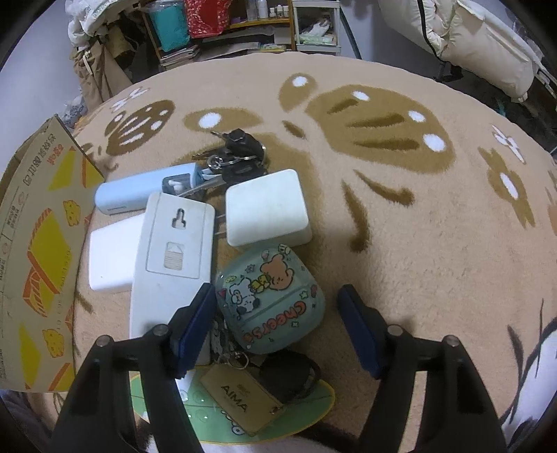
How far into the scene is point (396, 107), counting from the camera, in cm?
About 19.8 cm from the camera.

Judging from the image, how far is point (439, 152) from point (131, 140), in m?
Somewhere around 0.363 m.

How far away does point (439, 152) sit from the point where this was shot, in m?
Somewhere near 0.161 m.

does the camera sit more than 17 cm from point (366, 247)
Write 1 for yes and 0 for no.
0

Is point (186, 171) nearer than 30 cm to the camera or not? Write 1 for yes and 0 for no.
1

